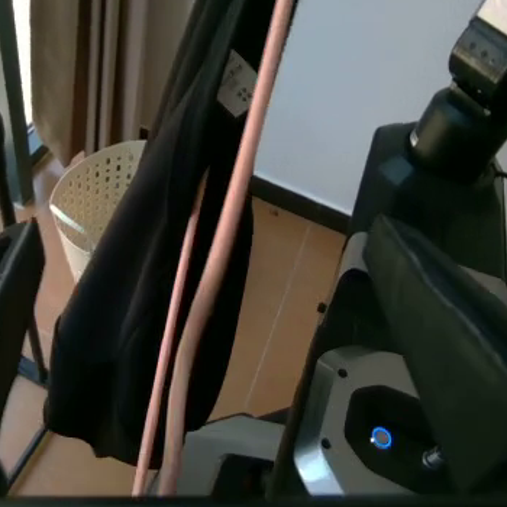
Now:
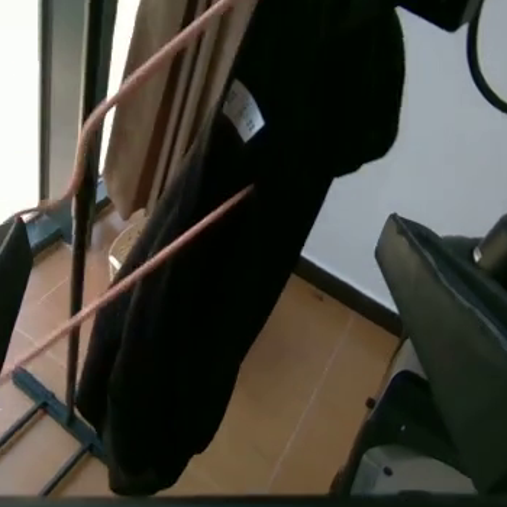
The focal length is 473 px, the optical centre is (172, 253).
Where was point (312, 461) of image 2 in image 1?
[286, 371]
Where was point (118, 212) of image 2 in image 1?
[57, 159]
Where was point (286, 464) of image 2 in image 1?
[262, 378]
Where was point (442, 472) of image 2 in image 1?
[394, 363]
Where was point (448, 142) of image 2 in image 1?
[381, 33]
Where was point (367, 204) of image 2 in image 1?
[309, 111]
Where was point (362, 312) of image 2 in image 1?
[318, 221]
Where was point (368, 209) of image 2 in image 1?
[311, 116]
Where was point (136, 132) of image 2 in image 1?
[58, 68]
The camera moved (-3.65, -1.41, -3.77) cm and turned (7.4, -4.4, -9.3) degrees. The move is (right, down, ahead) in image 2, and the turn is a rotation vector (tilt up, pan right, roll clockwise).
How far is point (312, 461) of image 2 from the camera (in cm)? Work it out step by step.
Match in image 1: (286, 371)
Lens distortion: small
With the camera's turn undone = (286, 371) rotated by (-7.4, 4.4, 9.3) degrees = (304, 463)
Parallax in x = 304 - 312 = -8 px, too small to triangulate
Depth by eye ~ 137.8 cm
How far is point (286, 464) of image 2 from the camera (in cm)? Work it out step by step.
Match in image 1: (262, 378)
Lens distortion: small
With the camera's turn undone = (262, 378) rotated by (-7.4, 4.4, 9.3) degrees = (277, 466)
Parallax in x = 277 - 286 = -9 px, too small to triangulate
Depth by eye ~ 136.3 cm
